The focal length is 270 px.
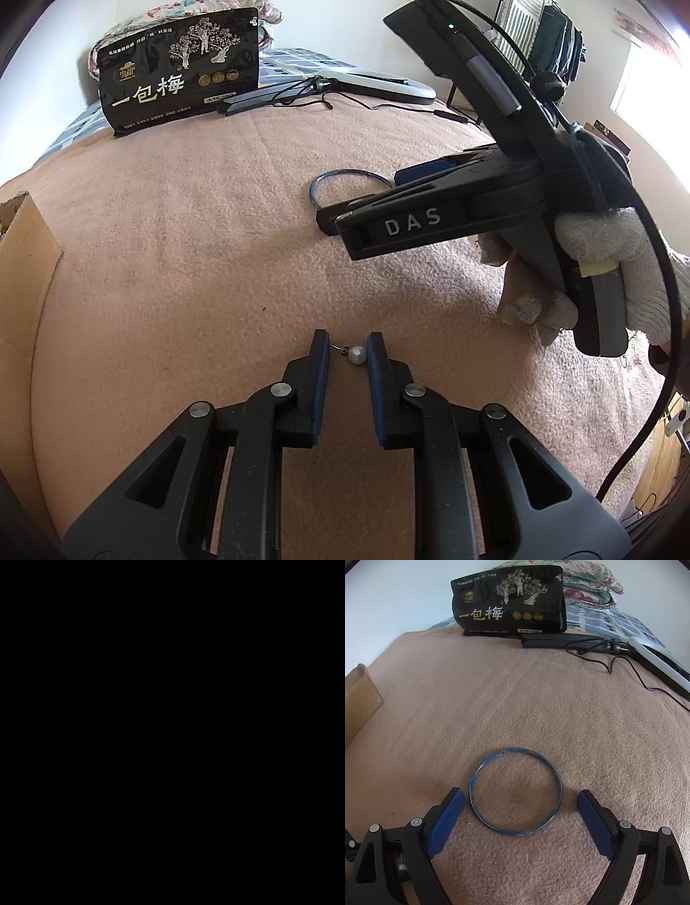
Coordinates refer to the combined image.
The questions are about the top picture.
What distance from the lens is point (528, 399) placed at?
114 mm

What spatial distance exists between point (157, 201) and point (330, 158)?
156mm

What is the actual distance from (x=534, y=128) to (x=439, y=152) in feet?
0.789

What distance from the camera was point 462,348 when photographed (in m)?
0.131

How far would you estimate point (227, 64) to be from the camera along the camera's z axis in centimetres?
24.8

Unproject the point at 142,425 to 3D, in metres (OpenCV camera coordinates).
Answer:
(-0.094, 0.071, 0.079)

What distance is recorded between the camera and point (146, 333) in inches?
4.20

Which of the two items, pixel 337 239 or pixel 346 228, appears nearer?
pixel 346 228

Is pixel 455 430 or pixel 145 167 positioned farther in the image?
pixel 145 167

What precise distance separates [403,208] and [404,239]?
1.1cm

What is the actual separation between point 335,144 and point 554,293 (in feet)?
0.764

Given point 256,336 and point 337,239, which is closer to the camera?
point 256,336

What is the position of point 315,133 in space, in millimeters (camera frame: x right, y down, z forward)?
(-34, -154, 266)

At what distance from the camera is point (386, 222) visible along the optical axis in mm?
97

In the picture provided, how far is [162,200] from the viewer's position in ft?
0.551

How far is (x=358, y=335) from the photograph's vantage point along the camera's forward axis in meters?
0.128

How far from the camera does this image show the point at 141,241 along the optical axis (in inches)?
5.56
